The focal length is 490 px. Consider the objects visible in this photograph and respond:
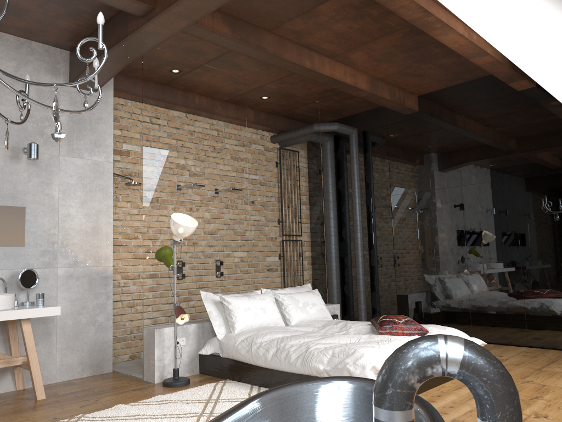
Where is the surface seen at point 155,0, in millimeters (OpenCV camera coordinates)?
(-1009, -1689, 3916)

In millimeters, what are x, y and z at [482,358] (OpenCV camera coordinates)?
(459, 337, 1112)

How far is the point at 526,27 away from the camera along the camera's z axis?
106 centimetres

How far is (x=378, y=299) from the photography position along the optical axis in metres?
7.19

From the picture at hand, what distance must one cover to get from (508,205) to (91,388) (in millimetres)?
5053

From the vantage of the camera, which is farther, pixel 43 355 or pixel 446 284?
pixel 446 284

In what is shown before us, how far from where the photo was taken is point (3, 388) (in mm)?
4380

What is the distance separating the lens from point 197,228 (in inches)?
208

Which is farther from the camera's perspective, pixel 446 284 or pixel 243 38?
pixel 446 284

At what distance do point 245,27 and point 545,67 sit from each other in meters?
3.96

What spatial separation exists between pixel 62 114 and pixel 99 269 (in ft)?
5.41

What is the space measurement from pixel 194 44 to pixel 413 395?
463 cm

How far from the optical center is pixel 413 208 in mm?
6867

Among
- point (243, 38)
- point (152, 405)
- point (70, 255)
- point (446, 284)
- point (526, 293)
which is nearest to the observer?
point (152, 405)

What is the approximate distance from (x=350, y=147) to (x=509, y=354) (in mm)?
3571

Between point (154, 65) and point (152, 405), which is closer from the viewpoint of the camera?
point (152, 405)

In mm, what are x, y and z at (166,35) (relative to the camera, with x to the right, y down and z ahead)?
(-996, -1519, 4215)

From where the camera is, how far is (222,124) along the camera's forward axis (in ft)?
18.6

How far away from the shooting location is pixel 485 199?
242 inches

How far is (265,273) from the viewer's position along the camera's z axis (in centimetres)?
595

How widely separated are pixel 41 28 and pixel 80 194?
1.63 metres

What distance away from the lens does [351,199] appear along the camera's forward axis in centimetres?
764

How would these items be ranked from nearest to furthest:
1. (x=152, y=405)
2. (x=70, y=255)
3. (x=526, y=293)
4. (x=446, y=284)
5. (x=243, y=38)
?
1. (x=152, y=405)
2. (x=243, y=38)
3. (x=70, y=255)
4. (x=526, y=293)
5. (x=446, y=284)
